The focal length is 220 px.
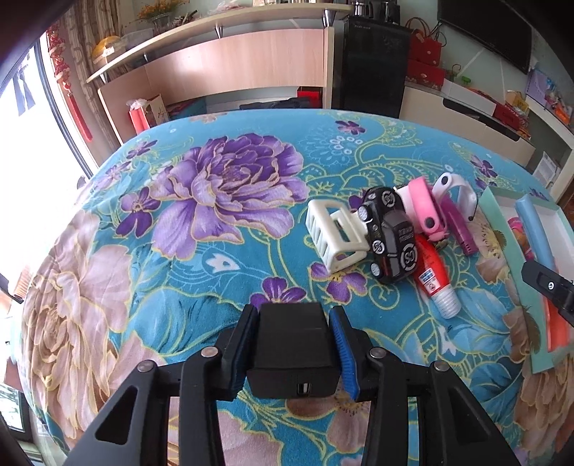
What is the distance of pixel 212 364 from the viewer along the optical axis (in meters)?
0.069

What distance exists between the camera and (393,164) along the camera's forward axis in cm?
24.1

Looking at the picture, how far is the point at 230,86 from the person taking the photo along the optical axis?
108.1cm

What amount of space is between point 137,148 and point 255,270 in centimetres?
36.9

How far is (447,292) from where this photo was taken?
13.6 cm

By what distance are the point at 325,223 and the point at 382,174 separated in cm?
13.4

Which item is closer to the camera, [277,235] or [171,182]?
[277,235]

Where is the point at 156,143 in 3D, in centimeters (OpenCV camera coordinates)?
(-24.5, -20.0, 31.1)

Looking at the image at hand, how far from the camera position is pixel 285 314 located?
4.59 inches

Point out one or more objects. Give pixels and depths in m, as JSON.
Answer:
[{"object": "table", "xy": [144, 250], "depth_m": 0.185}, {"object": "black toy car", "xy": [391, 239], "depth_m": 0.138}, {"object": "ribbed white cap", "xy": [447, 302], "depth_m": 0.134}, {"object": "black charger block", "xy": [292, 337], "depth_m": 0.098}]

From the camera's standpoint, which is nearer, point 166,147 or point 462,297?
point 462,297

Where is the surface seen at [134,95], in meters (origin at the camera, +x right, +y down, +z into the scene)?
(-1.005, -1.012, 0.860)

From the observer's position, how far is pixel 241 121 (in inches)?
12.53

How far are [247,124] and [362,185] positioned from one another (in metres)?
0.220

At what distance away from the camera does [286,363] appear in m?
0.083

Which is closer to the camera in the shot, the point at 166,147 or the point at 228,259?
the point at 228,259

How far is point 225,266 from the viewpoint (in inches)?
6.75

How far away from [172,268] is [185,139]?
250 millimetres
